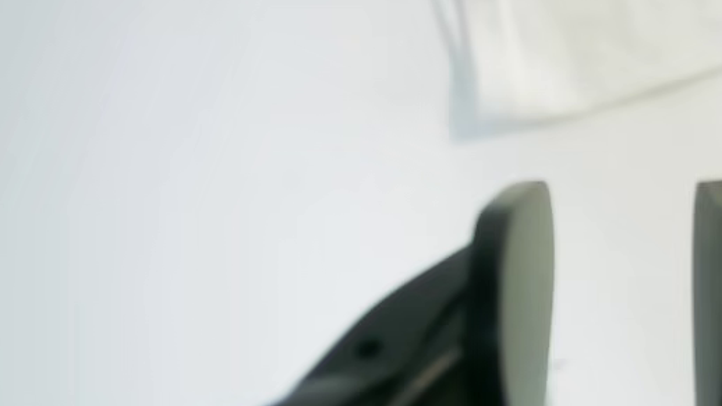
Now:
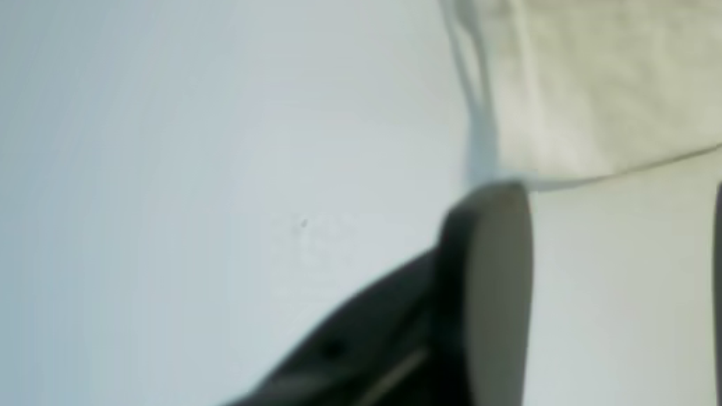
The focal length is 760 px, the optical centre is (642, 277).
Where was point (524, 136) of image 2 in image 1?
[503, 77]
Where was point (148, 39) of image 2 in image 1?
[138, 4]
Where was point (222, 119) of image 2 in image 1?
[213, 77]
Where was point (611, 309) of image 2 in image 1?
[591, 238]
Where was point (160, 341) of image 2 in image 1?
[165, 289]
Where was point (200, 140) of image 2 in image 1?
[193, 98]
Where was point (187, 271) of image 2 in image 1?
[187, 222]
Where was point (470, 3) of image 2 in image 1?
out of view
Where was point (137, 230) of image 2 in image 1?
[137, 186]
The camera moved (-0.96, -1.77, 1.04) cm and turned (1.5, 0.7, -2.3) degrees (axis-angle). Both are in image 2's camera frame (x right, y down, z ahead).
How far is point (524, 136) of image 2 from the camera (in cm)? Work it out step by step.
Same point in image 1: (503, 77)
Lens distortion: small
Corrected for the turn = (503, 77) rotated by (-1.5, -0.7, 2.3) degrees = (502, 92)
Disparity in y = 92 − 136 = -44 px
Pixels from centre = 92 − 277 = -185 px
Depth = (focal length × move down − pixels from centre × move ahead) / disparity = (760 × (-1.77) − (-185) × 1.04) / (-44) = (-1345.2 − (-192.4)) / (-44) = -1152.8 / (-44) = 26.2 cm
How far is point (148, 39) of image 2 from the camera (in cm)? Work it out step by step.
Same point in image 1: (138, 4)
Lens distortion: small
Corrected for the turn = (138, 4) rotated by (-1.5, -0.7, 2.3) degrees = (140, 4)
Disparity in y = 4 − 39 = -35 px
Pixels from centre = 4 − 277 = -273 px
Depth = (focal length × move down − pixels from centre × move ahead) / disparity = (760 × (-1.77) − (-273) × 1.04) / (-35) = (-1345.2 − (-283.92)) / (-35) = -1061.28 / (-35) = 30.3 cm
